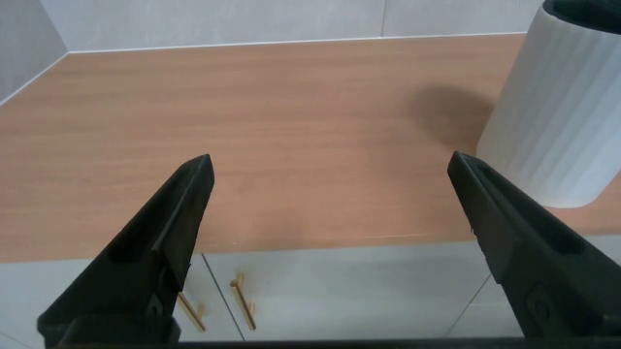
100 cm: is point x=128, y=121 farther than that from the camera?
no

depth check: point x=283, y=315 vs point x=442, y=48, which is farther
point x=442, y=48

Which one is closer up, point x=257, y=129 or point x=478, y=321?
point x=257, y=129

